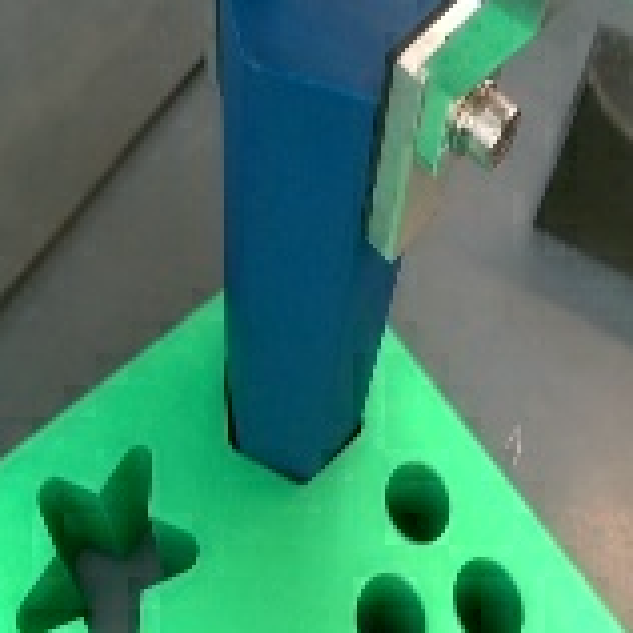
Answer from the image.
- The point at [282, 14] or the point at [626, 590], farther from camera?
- The point at [626, 590]
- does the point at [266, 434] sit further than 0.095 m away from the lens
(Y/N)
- Y
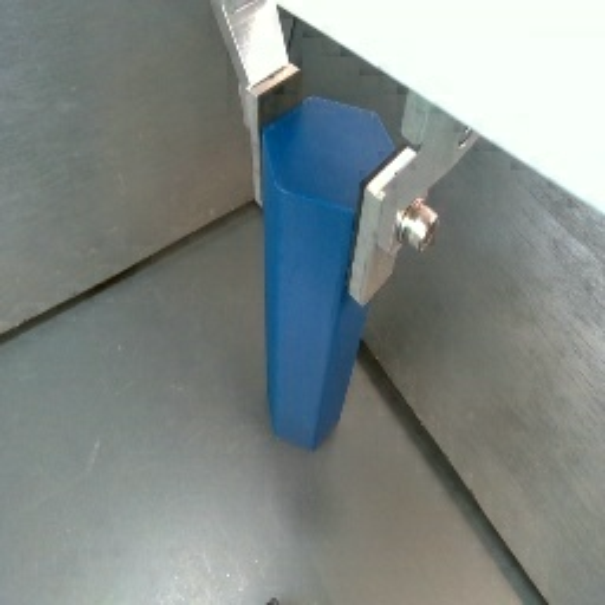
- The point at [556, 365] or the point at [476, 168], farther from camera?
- The point at [476, 168]
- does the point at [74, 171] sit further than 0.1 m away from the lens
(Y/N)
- Y
